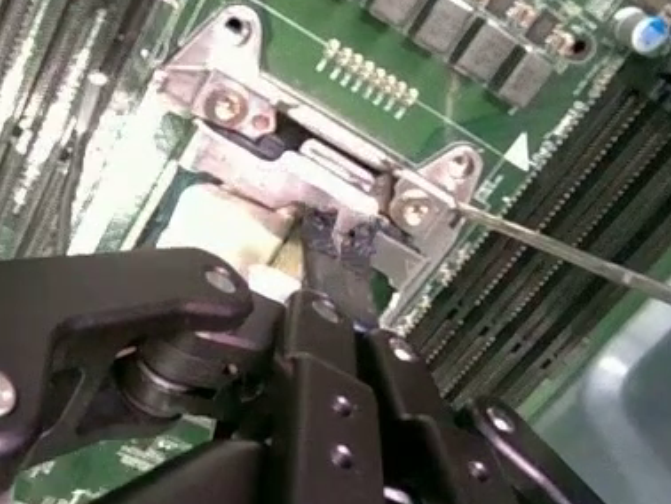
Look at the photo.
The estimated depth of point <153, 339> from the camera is 103 mm.
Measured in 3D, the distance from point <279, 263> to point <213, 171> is 25 mm.
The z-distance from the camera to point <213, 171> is 143 mm.
